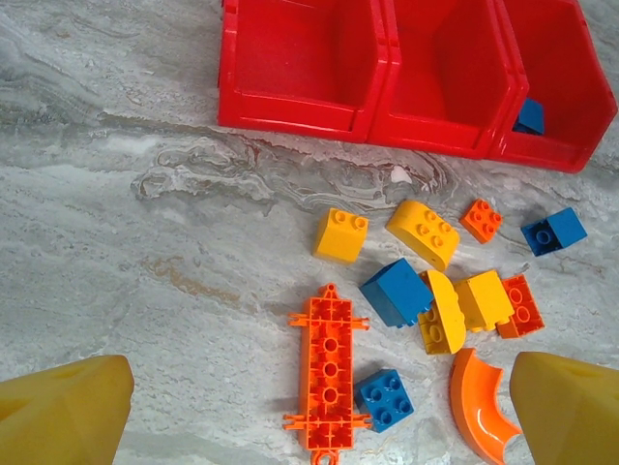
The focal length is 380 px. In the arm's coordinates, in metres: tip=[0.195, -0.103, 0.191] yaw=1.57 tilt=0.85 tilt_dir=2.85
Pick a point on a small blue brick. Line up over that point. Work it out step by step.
Small blue brick: at (397, 293)
Where the gripper would land: (236, 375)
Offset right in the image ≈ 0.109 m
Offset up in the image ≈ 0.056 m
Image right, in the arm's axes = (cos(yaw), sin(yaw)) = (cos(1.57), sin(1.57)) = (0.001, 1.000)
Image up, in the arm's axes = (-sin(yaw), cos(yaw)) = (-1.000, 0.001)
Move = offset right × image right + offset up × image up = 0.109 × (0.001, 1.000) + 0.056 × (-1.000, 0.001) = (-0.056, 0.109) m
Target = tip + move = (0.195, -0.103) + (-0.056, 0.109) = (0.139, 0.006) m
Length of the move = √((-0.056)² + 0.109²) = 0.123 m
Lined up to begin with (within 0.02 m)? 0.123 ≥ 0.02, so no
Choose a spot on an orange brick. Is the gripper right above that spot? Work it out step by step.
Orange brick: at (482, 222)
Where the gripper would land: (236, 375)
Offset right in the image ≈ 0.216 m
Offset up in the image ≈ 0.133 m
Image right, in the arm's axes = (cos(yaw), sin(yaw)) = (cos(1.57), sin(1.57)) = (0.001, 1.000)
Image up, in the arm's axes = (-sin(yaw), cos(yaw)) = (-1.000, 0.001)
Move = offset right × image right + offset up × image up = 0.216 × (0.001, 1.000) + 0.133 × (-1.000, 0.001) = (-0.133, 0.216) m
Target = tip + move = (0.195, -0.103) + (-0.133, 0.216) = (0.062, 0.113) m
Length of the move = √((-0.133)² + 0.216²) = 0.254 m
Lined up (within 0.02 m)? 0.254 ≥ 0.02, so no
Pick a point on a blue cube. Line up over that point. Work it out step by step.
Blue cube: at (557, 232)
Where the gripper would land: (236, 375)
Offset right in the image ≈ 0.280 m
Offset up in the image ≈ 0.122 m
Image right, in the arm's axes = (cos(yaw), sin(yaw)) = (cos(1.57), sin(1.57)) = (0.001, 1.000)
Image up, in the arm's axes = (-sin(yaw), cos(yaw)) = (-1.000, 0.001)
Move = offset right × image right + offset up × image up = 0.280 × (0.001, 1.000) + 0.122 × (-1.000, 0.001) = (-0.122, 0.280) m
Target = tip + move = (0.195, -0.103) + (-0.122, 0.280) = (0.073, 0.177) m
Length of the move = √((-0.122)² + 0.280²) = 0.305 m
Lined up to begin with (within 0.02 m)? 0.305 ≥ 0.02, so no
